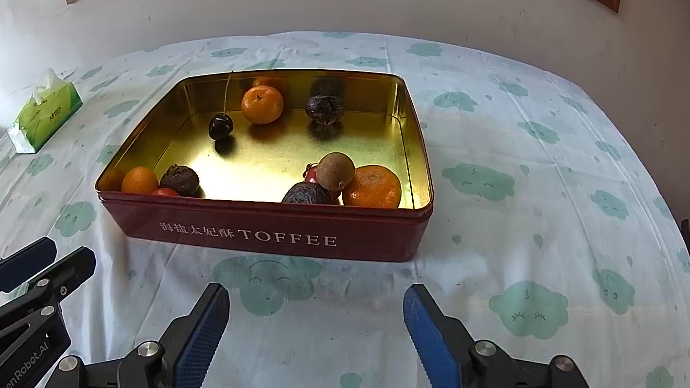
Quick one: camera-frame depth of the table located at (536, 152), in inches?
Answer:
10.4 in
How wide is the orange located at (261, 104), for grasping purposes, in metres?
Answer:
0.043 m
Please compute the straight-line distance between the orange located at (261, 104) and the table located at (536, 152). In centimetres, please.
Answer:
30.0 cm
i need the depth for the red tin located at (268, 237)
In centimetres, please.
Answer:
18.4 cm
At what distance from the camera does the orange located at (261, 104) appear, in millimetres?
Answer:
272 mm
